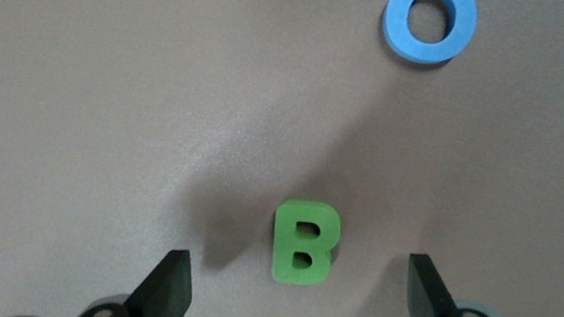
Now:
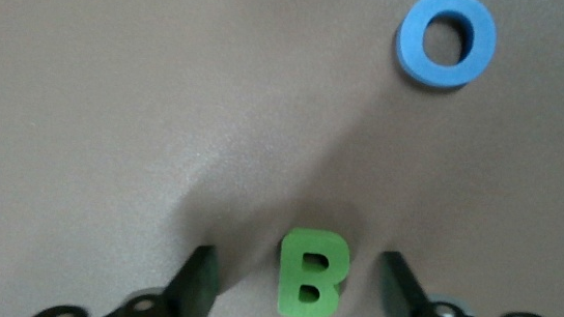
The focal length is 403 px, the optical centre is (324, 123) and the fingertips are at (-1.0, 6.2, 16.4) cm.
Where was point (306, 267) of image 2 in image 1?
[299, 235]
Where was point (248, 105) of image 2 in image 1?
[252, 92]
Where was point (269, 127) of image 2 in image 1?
[271, 112]
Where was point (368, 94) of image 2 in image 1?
[358, 72]
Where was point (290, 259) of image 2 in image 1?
[284, 228]
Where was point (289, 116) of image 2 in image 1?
[289, 99]
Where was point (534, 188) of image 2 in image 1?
[515, 159]
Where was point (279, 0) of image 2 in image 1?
out of view
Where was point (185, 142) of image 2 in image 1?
[192, 132]
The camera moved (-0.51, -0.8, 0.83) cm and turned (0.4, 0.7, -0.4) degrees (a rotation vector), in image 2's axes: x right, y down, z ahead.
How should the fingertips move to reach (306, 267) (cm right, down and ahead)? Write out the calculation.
Same point in image 1: (299, 235)
Lens distortion: small
With the camera's turn undone = (299, 235) rotated by (-0.4, -0.7, 0.4) degrees = (293, 238)
Shift in y = 238 - 267 = -29 px
Pixels from centre = 238 - 123 = 115 px
Depth = (focal length × move down - pixels from centre × move ahead) / shift = (403 × (-0.8) - 115 × 0.83) / (-29) = (-322.4 - 95.45) / (-29) = -417.85 / (-29) = 14.4 cm
Right of the camera = (x - centre x) × depth / focal length = (306 - 324) × 14.4 / 403 = -0.6 cm
Down from the camera = (y - centre y) × depth / focal length = (267 - 123) × 14.4 / 403 = 5.1 cm
From the fingertips = (right, down, depth) - fingertips = (-0.6, 5.1, 14.4) - (-1.0, 6.2, 16.4) = (0.4, -1.1, -2.0) cm
Between the fingers? maybe
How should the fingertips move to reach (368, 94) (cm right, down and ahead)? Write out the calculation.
Same point in image 1: (358, 72)
Lens distortion: small
With the camera's turn undone = (358, 72) rotated by (-0.4, -0.7, 0.4) degrees = (353, 75)
Shift in y = 75 - 94 = -19 px
Pixels from centre = 75 - 123 = -48 px
Depth = (focal length × move down - pixels from centre × move ahead) / shift = (403 × (-0.8) - (-48) × 0.83) / (-19) = (-322.4 - (-39.84)) / (-19) = -282.56 / (-19) = 14.9 cm
Right of the camera = (x - centre x) × depth / focal length = (368 - 324) × 14.9 / 403 = 1.6 cm
Down from the camera = (y - centre y) × depth / focal length = (94 - 123) × 14.9 / 403 = -1.1 cm
From the fingertips = (right, down, depth) - fingertips = (1.6, -1.1, 14.9) - (-1.0, 6.2, 16.4) = (2.6, -7.3, -1.5) cm
Between the fingers? no
